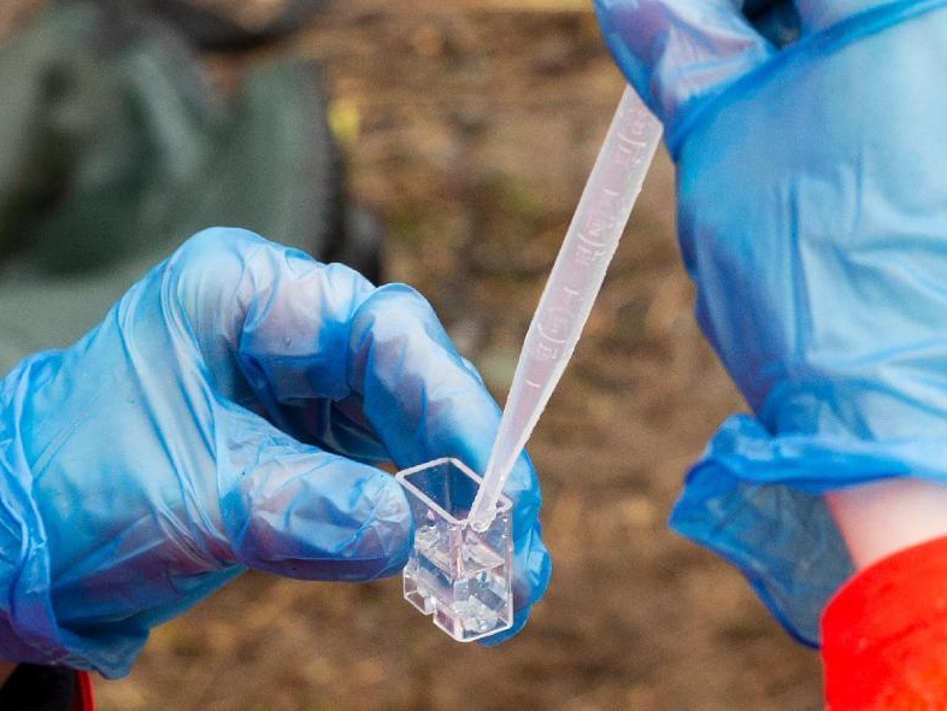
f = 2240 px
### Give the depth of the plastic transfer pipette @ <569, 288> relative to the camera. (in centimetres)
Approx. 51.6 cm.

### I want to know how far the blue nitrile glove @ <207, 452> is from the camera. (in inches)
Approx. 20.0 in.

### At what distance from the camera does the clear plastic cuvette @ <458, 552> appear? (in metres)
Approx. 0.523 m.

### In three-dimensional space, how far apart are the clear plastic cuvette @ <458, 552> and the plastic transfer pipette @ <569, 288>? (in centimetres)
Approx. 6.7 cm.

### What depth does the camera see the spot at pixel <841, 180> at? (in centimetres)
Approx. 52.5 cm.

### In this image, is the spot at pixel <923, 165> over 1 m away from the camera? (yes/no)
No.

